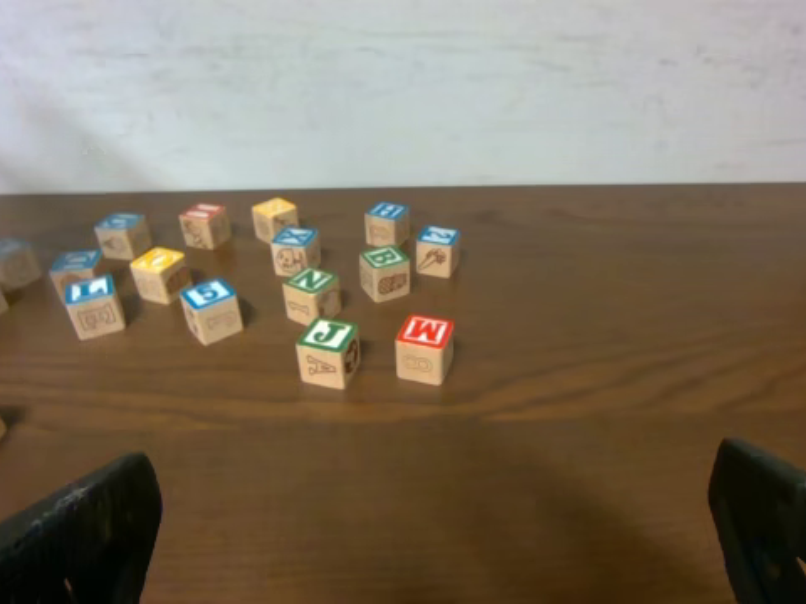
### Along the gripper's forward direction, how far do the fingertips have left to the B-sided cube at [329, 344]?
215 millimetres

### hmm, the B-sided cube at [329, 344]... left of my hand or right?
Left

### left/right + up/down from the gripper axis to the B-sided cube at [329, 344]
Left 57 millimetres; down 90 millimetres

